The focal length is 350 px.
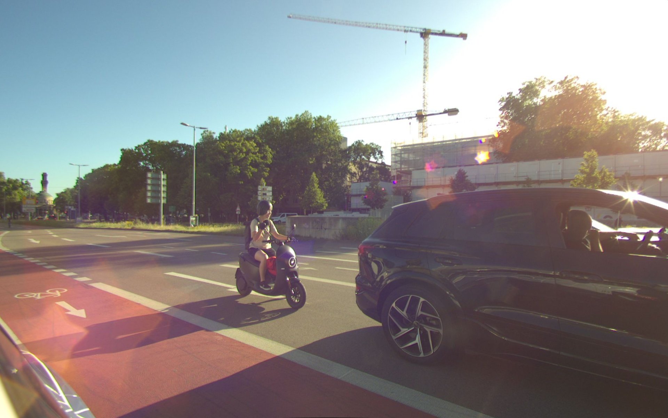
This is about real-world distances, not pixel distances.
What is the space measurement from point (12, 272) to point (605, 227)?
42.0ft

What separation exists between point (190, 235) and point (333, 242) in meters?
12.4

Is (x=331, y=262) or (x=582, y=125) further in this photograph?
(x=582, y=125)

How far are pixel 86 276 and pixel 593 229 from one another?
10022 millimetres

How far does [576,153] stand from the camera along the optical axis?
161 ft

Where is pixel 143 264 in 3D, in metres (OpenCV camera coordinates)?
(-5.66, 1.67, 10.62)

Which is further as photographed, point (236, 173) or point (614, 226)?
point (236, 173)

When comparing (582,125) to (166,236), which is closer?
(166,236)

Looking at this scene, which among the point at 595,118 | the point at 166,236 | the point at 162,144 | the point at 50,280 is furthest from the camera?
the point at 162,144

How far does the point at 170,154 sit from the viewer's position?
76.4 m

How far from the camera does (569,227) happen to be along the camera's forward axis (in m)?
2.71

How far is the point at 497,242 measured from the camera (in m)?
3.00

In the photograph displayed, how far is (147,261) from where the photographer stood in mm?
11201

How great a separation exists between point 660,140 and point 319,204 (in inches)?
2031

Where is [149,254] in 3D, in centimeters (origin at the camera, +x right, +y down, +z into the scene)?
(-677, 170, 1307)

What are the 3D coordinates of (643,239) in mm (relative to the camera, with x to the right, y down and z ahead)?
(3186, 310, 3511)

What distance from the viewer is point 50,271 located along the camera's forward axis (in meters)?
9.35

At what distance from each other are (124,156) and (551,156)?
84.2 meters

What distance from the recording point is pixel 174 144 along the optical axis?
7713 cm

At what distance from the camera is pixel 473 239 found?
3.09 meters

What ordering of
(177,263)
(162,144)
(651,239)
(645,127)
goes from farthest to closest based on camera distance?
1. (162,144)
2. (645,127)
3. (177,263)
4. (651,239)

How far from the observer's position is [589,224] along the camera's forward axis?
3.34 metres

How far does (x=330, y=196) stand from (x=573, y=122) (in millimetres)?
45799
